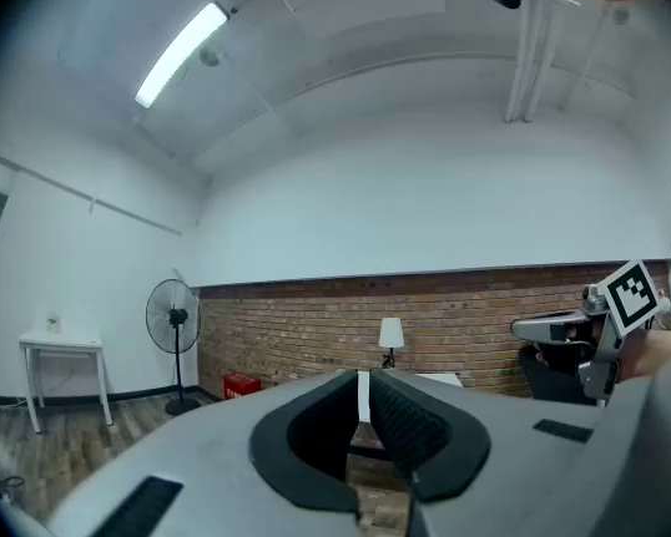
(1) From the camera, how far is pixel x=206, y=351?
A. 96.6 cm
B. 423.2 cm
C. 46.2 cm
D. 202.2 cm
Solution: D
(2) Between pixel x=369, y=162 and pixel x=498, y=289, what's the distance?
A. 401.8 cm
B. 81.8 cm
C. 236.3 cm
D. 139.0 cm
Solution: D
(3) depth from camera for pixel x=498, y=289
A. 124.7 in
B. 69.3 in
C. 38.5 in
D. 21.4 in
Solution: C
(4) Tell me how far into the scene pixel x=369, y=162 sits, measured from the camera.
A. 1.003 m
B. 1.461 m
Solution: B
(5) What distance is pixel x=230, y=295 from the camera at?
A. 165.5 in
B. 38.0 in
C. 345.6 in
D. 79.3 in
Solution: D
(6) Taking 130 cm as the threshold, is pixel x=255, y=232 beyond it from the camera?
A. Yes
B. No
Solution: A
